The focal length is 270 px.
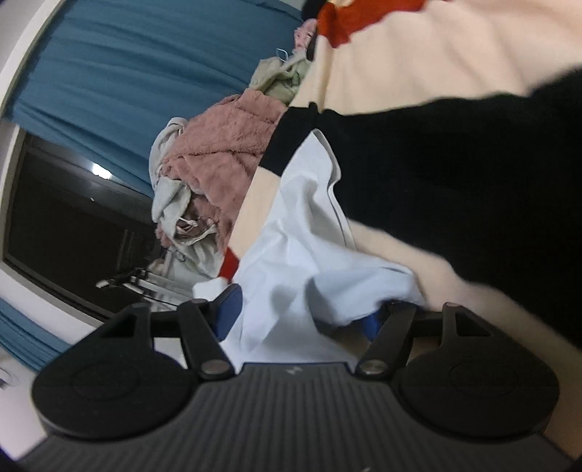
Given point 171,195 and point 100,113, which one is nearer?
point 171,195

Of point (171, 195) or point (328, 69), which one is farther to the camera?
point (171, 195)

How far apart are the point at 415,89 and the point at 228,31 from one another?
165.0 centimetres

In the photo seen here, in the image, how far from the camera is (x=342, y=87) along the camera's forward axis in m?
0.240

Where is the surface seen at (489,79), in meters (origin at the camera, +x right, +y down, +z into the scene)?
(0.090, -0.068, 0.088)

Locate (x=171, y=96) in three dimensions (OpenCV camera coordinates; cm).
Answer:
(-69.8, -72.4, 127.9)

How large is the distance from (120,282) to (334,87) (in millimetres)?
1311

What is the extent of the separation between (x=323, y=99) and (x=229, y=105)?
0.768m

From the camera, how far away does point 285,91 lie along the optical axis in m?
0.966

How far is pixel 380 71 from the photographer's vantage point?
0.187m

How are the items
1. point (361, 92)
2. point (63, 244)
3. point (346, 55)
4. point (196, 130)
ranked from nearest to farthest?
point (361, 92) → point (346, 55) → point (196, 130) → point (63, 244)

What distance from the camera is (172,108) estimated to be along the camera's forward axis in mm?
1289

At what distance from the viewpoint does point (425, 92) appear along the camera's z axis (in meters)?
0.134

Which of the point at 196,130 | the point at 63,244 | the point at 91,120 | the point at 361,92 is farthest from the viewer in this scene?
the point at 63,244

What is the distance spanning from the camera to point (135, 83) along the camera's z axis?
1.195m

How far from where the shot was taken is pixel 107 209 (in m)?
1.413

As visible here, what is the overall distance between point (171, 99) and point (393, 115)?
4.921ft

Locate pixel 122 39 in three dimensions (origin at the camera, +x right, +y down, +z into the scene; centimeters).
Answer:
(-106.7, -115.2, 110.4)

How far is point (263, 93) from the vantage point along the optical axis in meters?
0.969

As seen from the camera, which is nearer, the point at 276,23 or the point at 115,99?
the point at 115,99

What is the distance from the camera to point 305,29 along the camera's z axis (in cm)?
106.0

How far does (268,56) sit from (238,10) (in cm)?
41.9

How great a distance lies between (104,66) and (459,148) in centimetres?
182.6
